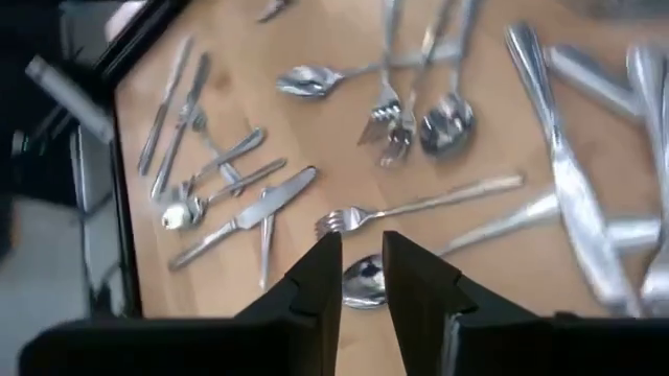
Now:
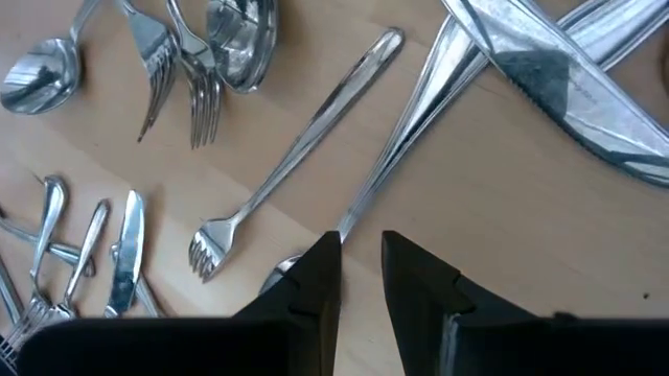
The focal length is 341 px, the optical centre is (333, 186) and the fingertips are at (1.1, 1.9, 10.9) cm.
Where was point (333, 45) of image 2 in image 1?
[480, 165]
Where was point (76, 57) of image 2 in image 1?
[331, 85]
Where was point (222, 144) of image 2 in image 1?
[389, 172]
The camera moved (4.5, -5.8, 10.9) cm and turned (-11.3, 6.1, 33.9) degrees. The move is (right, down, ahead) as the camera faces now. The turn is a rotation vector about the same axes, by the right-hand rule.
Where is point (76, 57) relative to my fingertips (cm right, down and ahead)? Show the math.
Same point in image 1: (331, 85)
Lens distortion: small
Without the rotation = (331, 85) rotated by (11.3, -6.1, -33.9) degrees = (213, 40)
Disparity in x = 213 - 76 = 137 px
Pixels from centre = 213 - 333 = -120 px
Depth = (focal length · move right - pixels from centre · move ahead) / disparity = (341 · 4.5 - (-120) · 10.9) / 137 = (1534.5 - (-1308)) / 137 = 2842.5 / 137 = 20.7 cm
Right of the camera ≈ -15.8 cm
Down from the camera ≈ -7.9 cm
Offset = (right, down, depth) - fingertips = (-15.8, -7.9, 20.7) - (1.1, 1.9, 10.9) = (-16.9, -9.8, 9.8) cm
If I closed now, would that point be between the fingertips? no
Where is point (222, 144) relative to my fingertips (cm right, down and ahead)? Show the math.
Same point in image 1: (389, 172)
Lens distortion: small
Without the rotation = (389, 172) rotated by (11.3, -6.1, -33.9) degrees = (318, 88)
Disparity in x = 318 - 222 = 96 px
Pixels from centre = 318 - 333 = -15 px
Depth = (focal length · move right - pixels from centre · move ahead) / disparity = (341 · 4.5 - (-15) · 10.9) / 96 = (1534.5 - (-163.5)) / 96 = 1698 / 96 = 17.7 cm
Right of the camera = (x - centre x) · depth / focal length = (222 - 333) · 17.7 / 341 = -5.8 cm
Down from the camera = (y - centre y) · depth / focal length = (144 - 186) · 17.7 / 341 = -2.2 cm
Offset = (right, down, depth) - fingertips = (-5.8, -2.2, 17.7) - (1.1, 1.9, 10.9) = (-6.9, -4.1, 6.8) cm
If I closed now, would that point be between the fingertips? no
